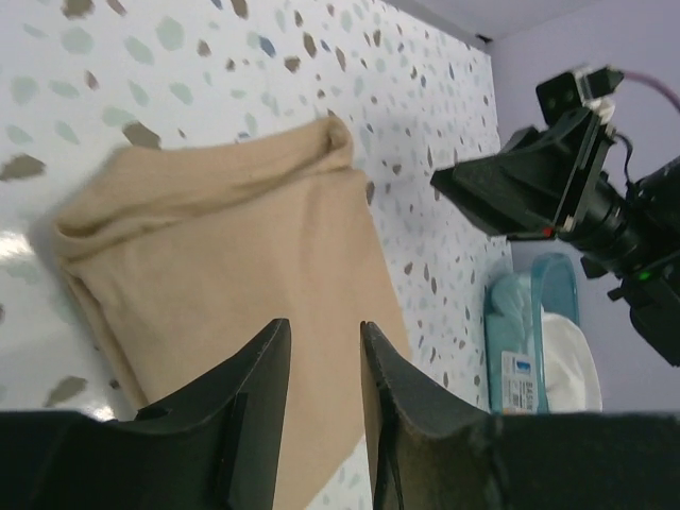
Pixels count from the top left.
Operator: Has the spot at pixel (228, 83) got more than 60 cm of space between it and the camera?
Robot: No
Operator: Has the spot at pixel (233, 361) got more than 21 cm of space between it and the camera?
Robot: No
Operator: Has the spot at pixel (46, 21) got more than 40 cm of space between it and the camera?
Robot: No
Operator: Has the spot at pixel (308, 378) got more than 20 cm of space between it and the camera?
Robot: Yes
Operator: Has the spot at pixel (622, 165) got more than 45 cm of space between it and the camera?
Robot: Yes
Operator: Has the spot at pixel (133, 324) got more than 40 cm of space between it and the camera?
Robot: No
